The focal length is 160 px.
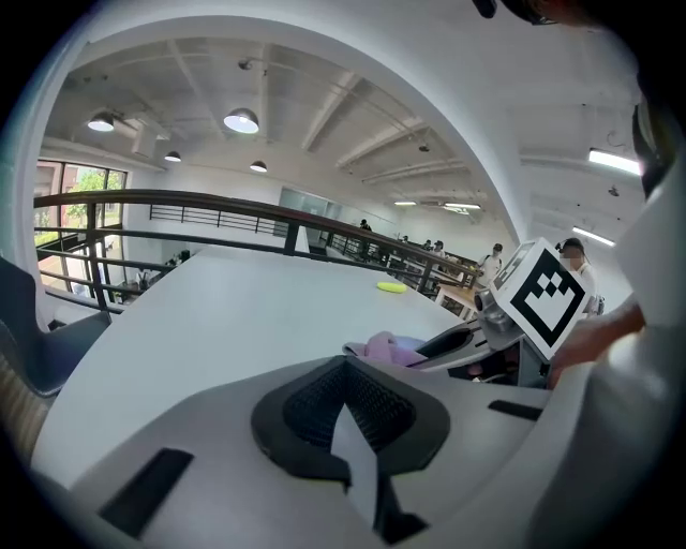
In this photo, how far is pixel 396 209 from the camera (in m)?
6.39

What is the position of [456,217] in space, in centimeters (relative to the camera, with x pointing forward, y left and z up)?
(490.3, -403.1, 214.3)

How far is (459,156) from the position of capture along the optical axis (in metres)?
1.31

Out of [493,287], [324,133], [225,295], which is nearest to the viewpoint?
[493,287]

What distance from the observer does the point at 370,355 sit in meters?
0.15

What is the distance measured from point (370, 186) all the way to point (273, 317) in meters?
7.14

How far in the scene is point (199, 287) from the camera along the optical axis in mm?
305

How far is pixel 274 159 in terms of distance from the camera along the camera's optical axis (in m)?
4.66

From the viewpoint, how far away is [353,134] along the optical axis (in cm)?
364.2

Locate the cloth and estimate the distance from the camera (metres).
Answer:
[388,346], 0.158 metres

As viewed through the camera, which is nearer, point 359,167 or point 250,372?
point 250,372

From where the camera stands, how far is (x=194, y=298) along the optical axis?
265 mm

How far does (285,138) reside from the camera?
166.47 inches

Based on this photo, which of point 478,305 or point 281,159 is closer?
point 478,305

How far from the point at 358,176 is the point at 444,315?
6.79 m

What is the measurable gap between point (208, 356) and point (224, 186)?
21.785ft

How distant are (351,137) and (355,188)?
2.27 m

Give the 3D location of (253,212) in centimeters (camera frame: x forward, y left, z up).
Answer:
(74.2, 46.2, 33.2)
